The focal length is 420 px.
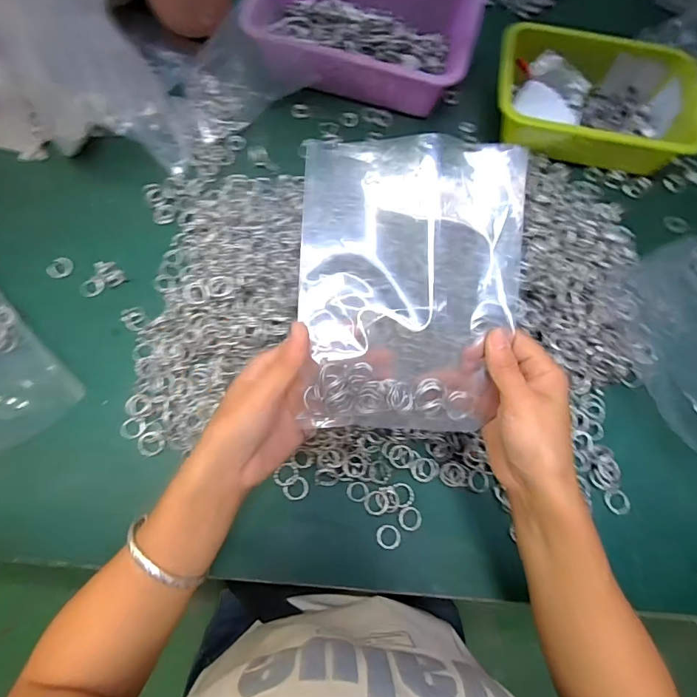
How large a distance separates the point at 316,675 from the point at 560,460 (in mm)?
189

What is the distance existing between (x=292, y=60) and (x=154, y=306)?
37.2cm

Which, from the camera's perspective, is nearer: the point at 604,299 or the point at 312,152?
the point at 312,152

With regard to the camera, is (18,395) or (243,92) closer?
(18,395)

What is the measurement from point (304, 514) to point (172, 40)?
72.5 cm

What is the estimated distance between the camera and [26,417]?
1.444 feet

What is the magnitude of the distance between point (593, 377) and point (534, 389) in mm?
251

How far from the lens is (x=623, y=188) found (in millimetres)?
611

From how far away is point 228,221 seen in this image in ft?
1.57

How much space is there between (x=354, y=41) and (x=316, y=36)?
54 mm

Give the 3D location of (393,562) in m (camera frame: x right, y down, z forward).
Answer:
(0.044, 0.213, 0.397)

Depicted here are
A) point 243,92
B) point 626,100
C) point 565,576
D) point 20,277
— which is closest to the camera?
point 565,576

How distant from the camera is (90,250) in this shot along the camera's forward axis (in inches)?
20.39

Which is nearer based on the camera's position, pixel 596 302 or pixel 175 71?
pixel 596 302

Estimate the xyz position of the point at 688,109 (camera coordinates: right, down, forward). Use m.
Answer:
(0.456, -0.317, 0.591)

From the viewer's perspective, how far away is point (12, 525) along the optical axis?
0.46 meters

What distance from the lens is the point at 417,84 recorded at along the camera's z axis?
593 mm

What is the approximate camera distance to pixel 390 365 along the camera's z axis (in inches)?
17.94

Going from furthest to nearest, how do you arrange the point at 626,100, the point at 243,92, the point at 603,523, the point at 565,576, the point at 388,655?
the point at 626,100 → the point at 243,92 → the point at 603,523 → the point at 565,576 → the point at 388,655

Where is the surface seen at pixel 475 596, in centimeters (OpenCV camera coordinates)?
(12.0, 23.7, 38.1)

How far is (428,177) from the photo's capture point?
27.6cm

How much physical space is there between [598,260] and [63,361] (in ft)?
1.93

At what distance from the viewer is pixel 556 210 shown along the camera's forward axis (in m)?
0.51
